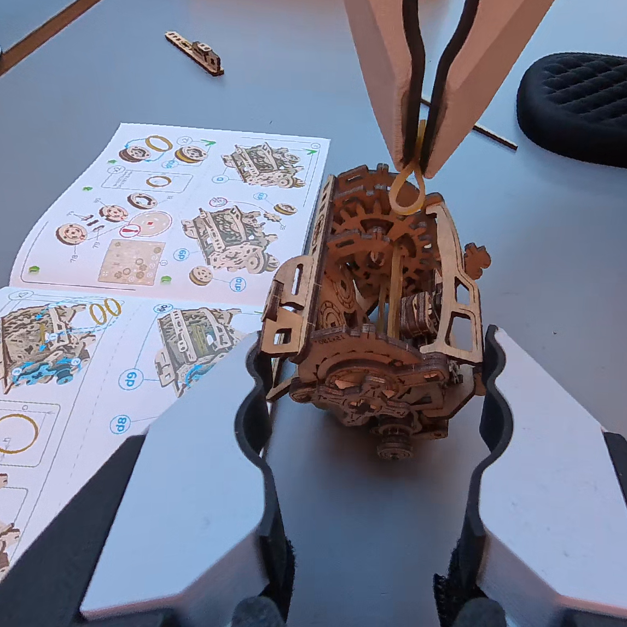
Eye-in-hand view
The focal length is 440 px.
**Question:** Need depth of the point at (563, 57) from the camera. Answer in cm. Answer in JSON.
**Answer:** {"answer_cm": 34.5}

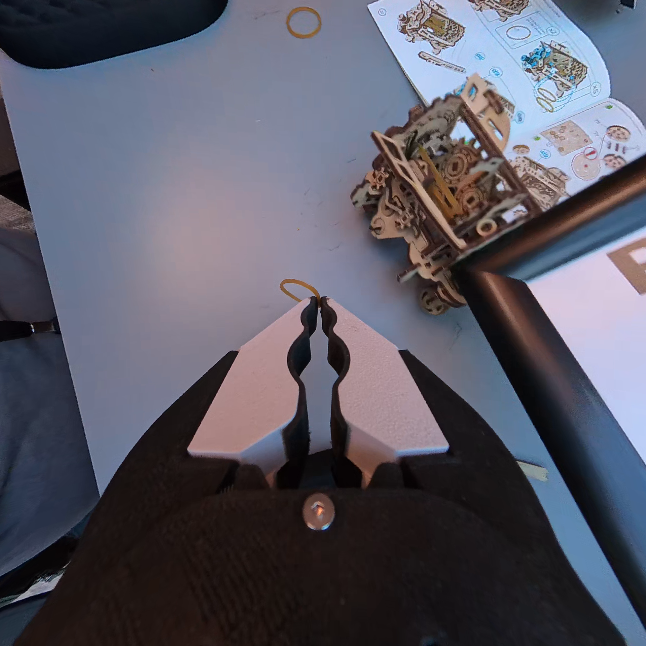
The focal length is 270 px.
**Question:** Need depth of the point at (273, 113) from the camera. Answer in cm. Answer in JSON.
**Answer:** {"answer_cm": 21.1}

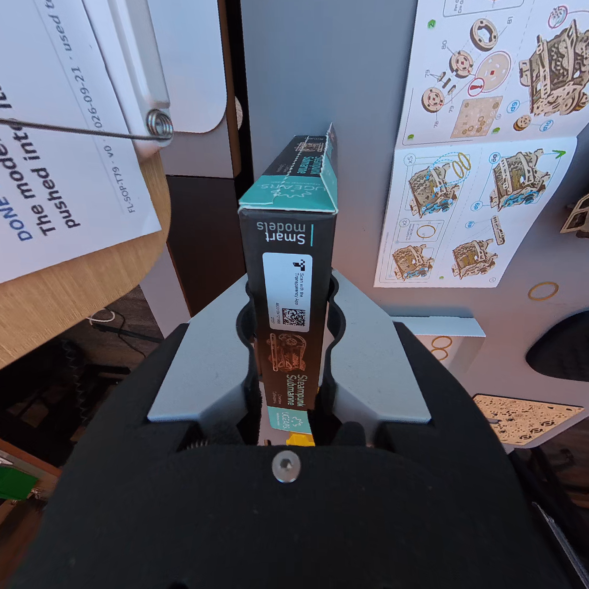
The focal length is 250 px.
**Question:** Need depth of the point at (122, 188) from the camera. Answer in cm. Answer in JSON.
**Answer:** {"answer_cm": 10.6}

